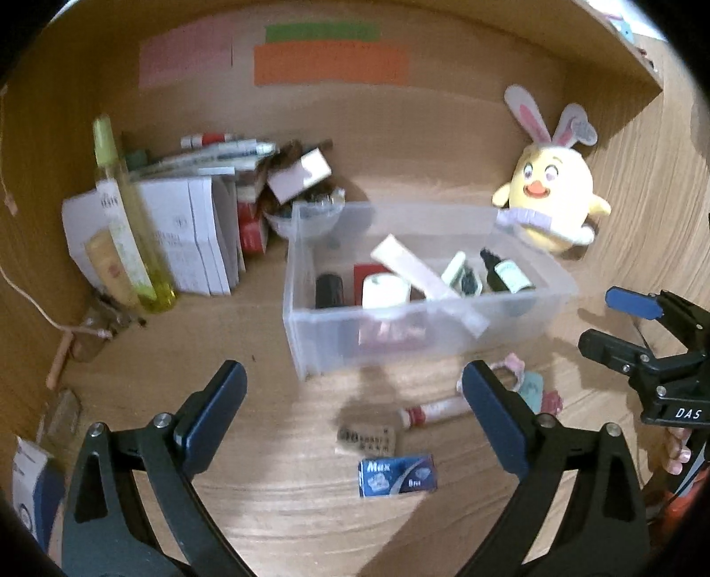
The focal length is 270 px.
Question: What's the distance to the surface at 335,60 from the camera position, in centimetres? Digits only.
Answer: 26.7

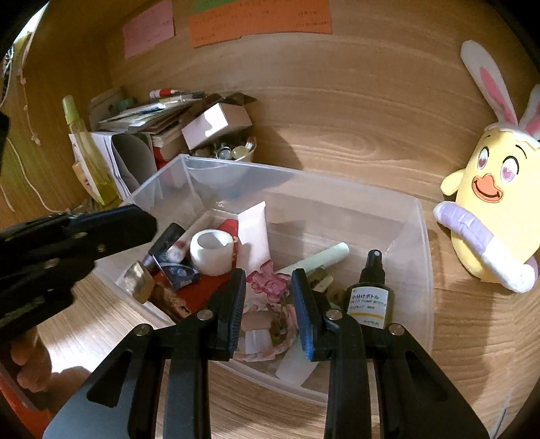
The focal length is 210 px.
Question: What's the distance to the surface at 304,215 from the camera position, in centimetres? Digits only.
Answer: 21.2

